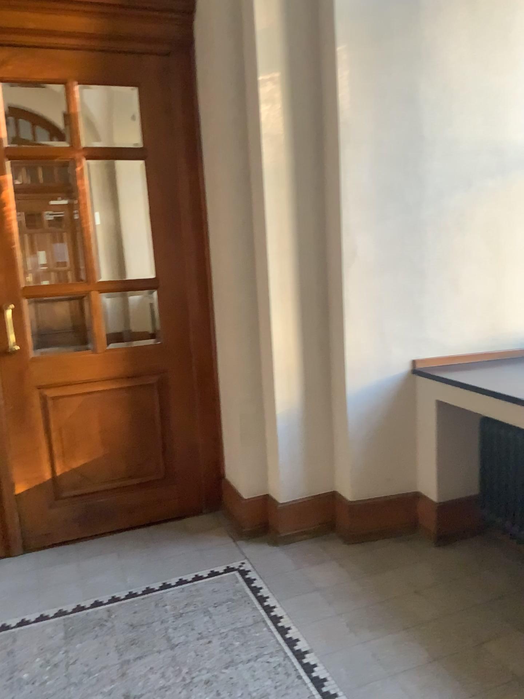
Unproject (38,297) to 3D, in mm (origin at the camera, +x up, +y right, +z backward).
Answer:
(233, -1176, -3045)

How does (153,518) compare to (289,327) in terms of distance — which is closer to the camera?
(289,327)

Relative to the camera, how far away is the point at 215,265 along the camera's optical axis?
310 centimetres

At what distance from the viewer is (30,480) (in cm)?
315

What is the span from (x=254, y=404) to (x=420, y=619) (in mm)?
1318

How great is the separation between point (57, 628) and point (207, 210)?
6.90 feet

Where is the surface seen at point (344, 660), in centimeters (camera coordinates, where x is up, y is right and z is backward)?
(-121, 31, -218)

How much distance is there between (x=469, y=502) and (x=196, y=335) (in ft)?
5.76

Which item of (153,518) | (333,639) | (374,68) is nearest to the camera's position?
(333,639)

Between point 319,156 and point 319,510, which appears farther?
point 319,510

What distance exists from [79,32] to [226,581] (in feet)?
9.23

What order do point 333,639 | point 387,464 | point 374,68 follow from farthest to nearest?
point 387,464 > point 374,68 > point 333,639

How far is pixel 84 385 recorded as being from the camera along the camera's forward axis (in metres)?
3.20

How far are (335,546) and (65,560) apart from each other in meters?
1.42

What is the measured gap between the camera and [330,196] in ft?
9.39

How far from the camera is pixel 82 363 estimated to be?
3.18 meters

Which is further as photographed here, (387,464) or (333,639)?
(387,464)

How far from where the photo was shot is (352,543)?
3.04 metres

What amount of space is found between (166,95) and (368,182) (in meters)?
1.21

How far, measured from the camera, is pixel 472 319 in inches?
123

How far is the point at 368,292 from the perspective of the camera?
2957 mm

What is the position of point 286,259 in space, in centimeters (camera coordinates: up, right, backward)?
(42, 13, -297)

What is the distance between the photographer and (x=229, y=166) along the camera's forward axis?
2.92 m
